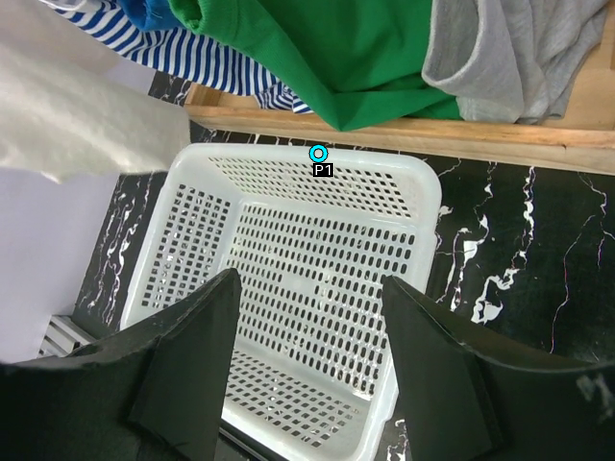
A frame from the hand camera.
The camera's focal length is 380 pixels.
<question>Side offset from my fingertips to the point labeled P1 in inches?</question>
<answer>0.4 in right</answer>
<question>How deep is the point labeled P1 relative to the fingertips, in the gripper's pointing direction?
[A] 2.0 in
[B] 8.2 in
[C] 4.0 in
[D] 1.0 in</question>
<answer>B</answer>
